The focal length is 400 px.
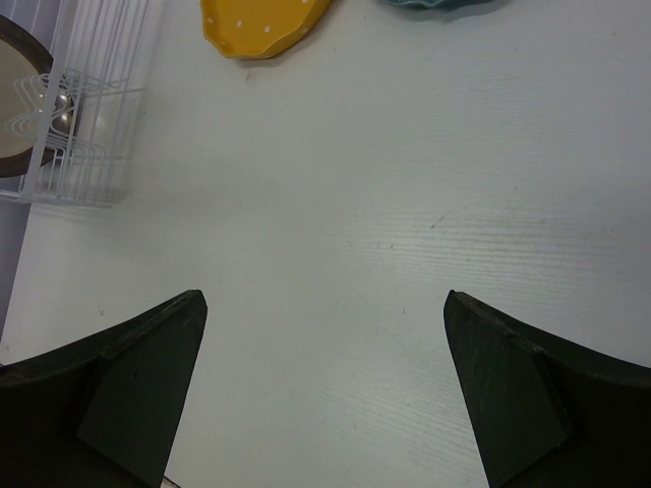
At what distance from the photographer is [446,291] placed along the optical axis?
292 mm

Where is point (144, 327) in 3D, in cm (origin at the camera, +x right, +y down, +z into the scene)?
(-4.6, 2.2, 10.3)

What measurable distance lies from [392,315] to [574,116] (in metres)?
0.19

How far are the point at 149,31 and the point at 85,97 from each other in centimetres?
16.2

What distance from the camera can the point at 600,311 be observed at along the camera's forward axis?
241 mm

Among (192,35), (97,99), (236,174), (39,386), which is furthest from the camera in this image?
(97,99)

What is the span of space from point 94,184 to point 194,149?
217mm

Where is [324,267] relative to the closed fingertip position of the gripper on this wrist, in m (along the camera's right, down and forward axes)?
(0.003, 0.001, 0.201)

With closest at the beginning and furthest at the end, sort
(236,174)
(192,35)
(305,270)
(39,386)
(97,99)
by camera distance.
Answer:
1. (39,386)
2. (305,270)
3. (236,174)
4. (192,35)
5. (97,99)

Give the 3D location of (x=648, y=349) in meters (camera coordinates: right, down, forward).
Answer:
(0.186, 0.061, 0.226)

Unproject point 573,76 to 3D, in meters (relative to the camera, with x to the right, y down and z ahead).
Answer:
(0.170, -0.112, 0.268)

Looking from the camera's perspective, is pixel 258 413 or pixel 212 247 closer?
pixel 258 413

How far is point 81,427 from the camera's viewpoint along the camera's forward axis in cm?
7.6

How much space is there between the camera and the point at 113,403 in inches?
3.40

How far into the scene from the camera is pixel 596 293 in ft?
0.80

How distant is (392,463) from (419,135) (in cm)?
25.2

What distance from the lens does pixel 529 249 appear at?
267 millimetres

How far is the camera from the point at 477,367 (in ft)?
0.38

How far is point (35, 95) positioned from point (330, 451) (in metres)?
0.63

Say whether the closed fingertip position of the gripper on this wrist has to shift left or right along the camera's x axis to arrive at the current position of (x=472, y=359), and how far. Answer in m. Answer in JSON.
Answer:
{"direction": "right", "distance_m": 0.045}

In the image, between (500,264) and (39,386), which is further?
(500,264)

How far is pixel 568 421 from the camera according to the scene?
7.2 centimetres

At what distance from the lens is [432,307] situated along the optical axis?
0.29 metres

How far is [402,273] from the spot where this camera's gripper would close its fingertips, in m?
0.17

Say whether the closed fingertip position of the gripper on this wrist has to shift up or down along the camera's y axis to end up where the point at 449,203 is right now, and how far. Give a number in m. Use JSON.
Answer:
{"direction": "up", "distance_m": 0.050}

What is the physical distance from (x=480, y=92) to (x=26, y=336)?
28.34 inches

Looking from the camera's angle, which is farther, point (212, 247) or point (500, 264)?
point (212, 247)
